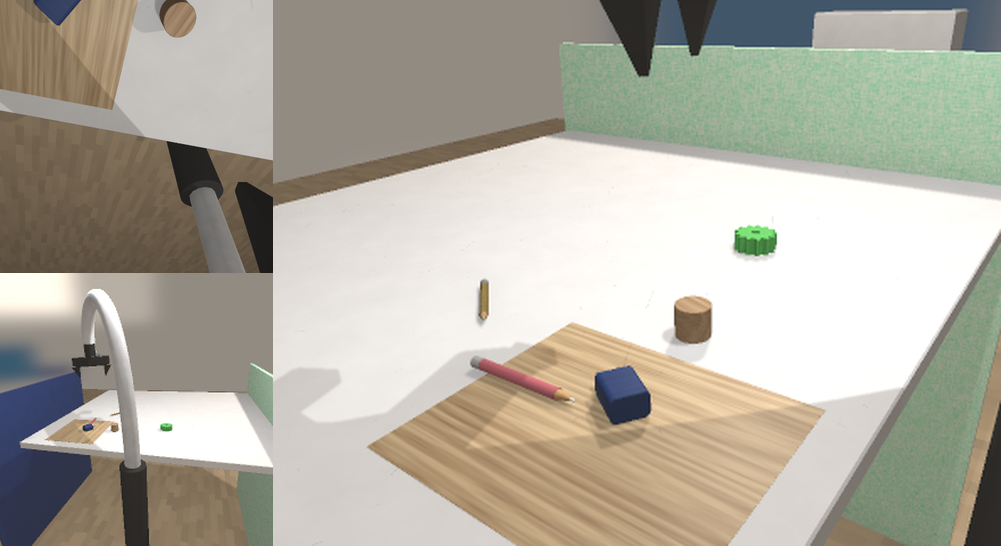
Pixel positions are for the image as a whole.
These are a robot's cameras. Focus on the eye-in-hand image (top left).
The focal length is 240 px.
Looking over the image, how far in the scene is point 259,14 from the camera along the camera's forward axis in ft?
1.025

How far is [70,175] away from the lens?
1703 millimetres

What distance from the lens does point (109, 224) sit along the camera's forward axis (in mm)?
2128

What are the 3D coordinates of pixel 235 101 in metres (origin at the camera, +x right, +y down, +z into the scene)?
(0.157, -0.055, 0.392)

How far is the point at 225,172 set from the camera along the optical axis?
178.6 centimetres

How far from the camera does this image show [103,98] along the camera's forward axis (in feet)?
1.216

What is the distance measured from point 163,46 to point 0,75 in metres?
0.228

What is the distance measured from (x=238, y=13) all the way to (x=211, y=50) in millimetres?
51

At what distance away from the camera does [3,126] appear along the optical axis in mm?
1406

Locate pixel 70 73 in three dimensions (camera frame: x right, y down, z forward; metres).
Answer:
(-0.092, -0.088, 0.343)

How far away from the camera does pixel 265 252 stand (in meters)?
0.080

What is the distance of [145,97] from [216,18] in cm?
13.8

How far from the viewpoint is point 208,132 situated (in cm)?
42.8

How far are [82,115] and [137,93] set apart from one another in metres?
0.095

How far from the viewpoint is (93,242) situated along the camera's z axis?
91.29 inches

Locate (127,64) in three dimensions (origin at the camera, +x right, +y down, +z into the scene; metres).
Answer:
(-0.012, -0.099, 0.341)
